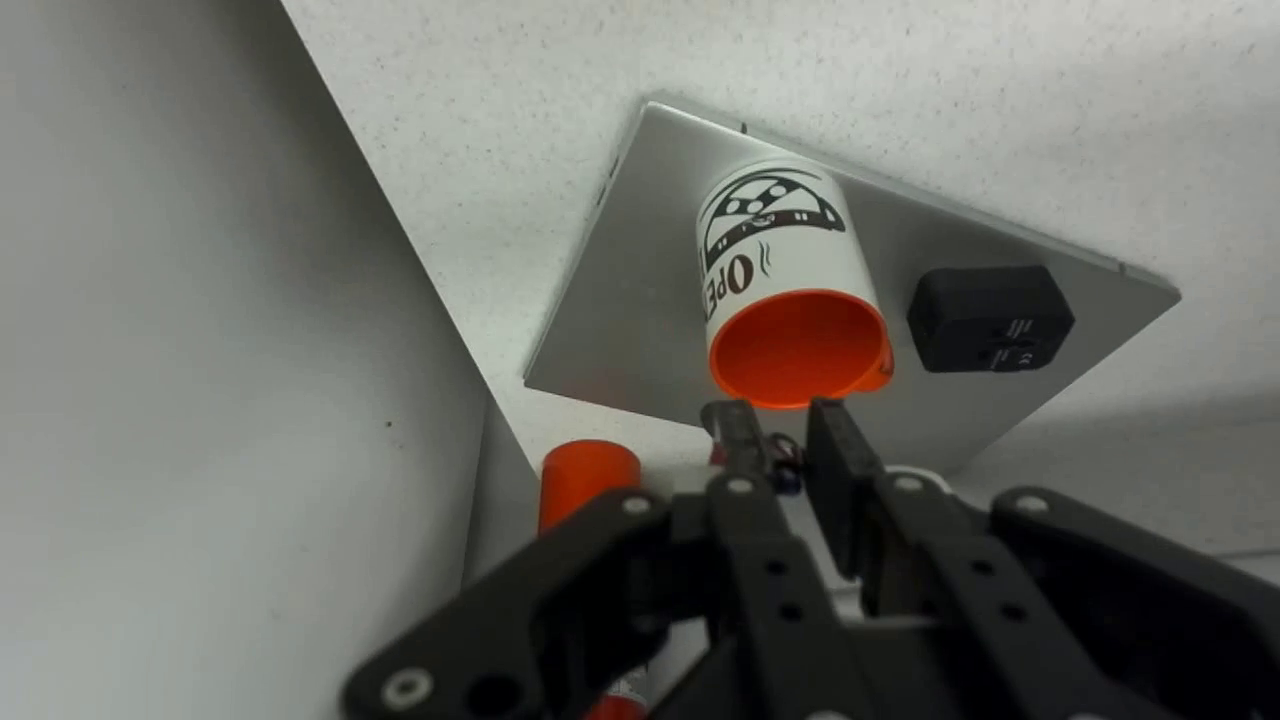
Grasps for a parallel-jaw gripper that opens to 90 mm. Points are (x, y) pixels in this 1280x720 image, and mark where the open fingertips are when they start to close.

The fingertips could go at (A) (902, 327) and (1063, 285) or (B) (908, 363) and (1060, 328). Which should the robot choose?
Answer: A

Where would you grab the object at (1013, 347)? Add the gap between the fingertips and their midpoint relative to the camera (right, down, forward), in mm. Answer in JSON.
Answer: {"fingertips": [[904, 334], [1063, 279]], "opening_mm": 90, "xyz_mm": [198, -32, 432]}

